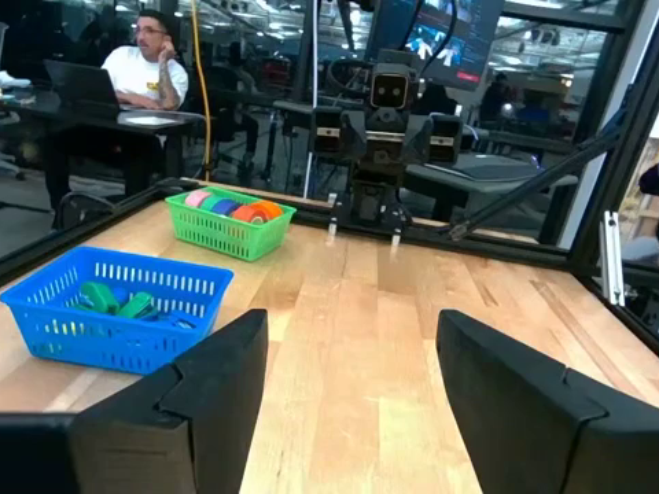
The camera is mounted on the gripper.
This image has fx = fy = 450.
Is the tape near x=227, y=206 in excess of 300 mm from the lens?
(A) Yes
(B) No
A
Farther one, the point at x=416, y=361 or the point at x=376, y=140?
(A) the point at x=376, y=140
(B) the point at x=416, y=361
A
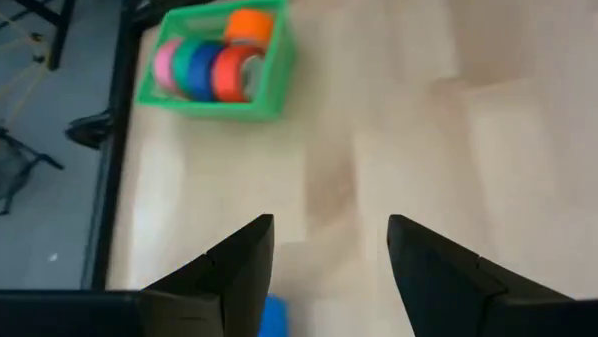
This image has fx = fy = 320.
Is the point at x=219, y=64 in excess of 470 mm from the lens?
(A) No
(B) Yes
A
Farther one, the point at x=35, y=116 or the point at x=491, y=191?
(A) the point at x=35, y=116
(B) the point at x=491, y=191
A
